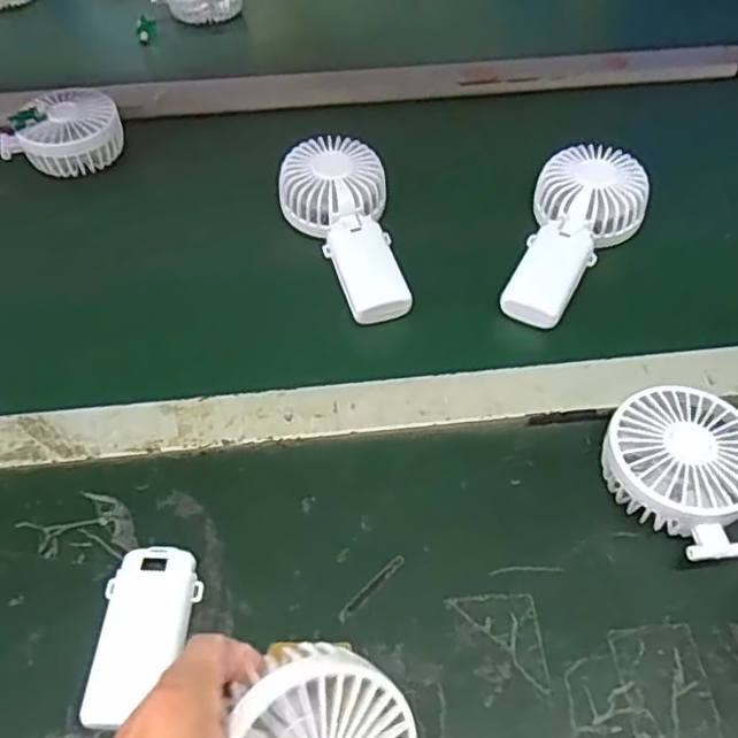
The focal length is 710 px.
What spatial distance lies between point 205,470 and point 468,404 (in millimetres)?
177

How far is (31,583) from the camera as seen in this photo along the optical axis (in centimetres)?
40.9

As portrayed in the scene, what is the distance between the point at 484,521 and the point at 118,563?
0.216 meters

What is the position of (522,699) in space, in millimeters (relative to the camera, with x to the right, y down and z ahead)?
(79, 171, 369)

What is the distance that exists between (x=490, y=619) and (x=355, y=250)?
0.935 feet

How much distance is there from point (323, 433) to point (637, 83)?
518 millimetres

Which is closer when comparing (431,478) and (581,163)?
(431,478)

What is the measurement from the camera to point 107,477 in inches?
17.84

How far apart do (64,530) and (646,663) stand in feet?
1.114

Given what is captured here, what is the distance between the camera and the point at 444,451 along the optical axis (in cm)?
45.8

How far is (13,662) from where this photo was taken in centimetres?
38.1

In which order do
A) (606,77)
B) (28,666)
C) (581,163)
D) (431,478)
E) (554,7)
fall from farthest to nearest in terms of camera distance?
(554,7), (606,77), (581,163), (431,478), (28,666)

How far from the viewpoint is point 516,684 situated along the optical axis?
1.226 ft

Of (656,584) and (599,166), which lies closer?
(656,584)

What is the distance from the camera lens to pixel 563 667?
37.9 cm

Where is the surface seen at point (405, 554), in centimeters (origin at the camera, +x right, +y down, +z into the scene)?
(2.1, 10.9, 41.9)

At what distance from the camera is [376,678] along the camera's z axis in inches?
12.08

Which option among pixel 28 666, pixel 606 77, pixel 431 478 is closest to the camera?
pixel 28 666

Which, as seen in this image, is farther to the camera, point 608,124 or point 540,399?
point 608,124

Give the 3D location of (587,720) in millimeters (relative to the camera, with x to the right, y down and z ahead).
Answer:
(111, 178, 362)

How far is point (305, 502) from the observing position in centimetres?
43.9

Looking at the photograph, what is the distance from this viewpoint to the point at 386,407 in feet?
1.559

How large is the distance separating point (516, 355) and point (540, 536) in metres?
0.167
